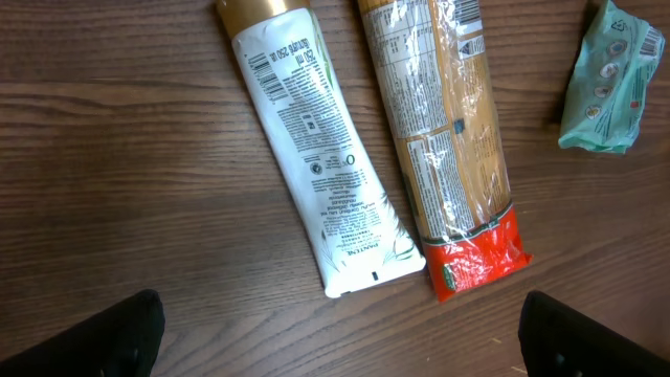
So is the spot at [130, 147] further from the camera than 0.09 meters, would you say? Yes
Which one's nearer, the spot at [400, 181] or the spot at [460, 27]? The spot at [460, 27] is the nearer one.
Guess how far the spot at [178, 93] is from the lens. About 0.202 meters.
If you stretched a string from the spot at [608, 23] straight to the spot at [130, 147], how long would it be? I'd say 0.366 meters.
